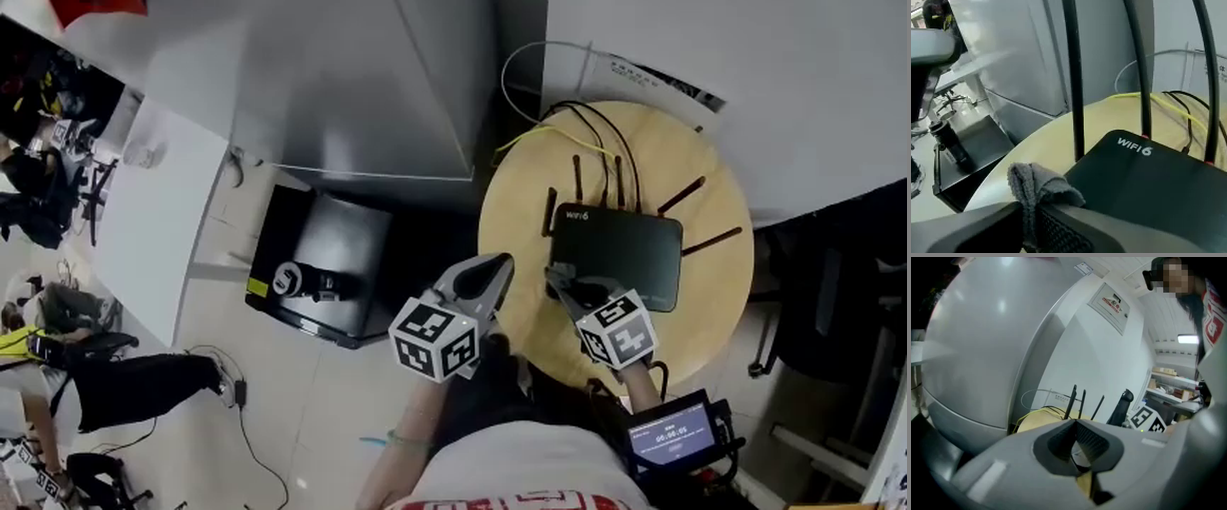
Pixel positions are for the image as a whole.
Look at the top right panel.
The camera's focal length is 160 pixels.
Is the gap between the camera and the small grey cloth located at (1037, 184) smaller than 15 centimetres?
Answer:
yes
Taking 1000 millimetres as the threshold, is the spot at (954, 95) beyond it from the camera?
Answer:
yes
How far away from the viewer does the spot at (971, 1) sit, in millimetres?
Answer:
335 millimetres
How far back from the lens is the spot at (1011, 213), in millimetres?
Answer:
82 millimetres
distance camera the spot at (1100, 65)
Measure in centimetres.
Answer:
48.5 centimetres
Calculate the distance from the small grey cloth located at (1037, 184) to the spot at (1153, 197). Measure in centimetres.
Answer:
10.2 centimetres
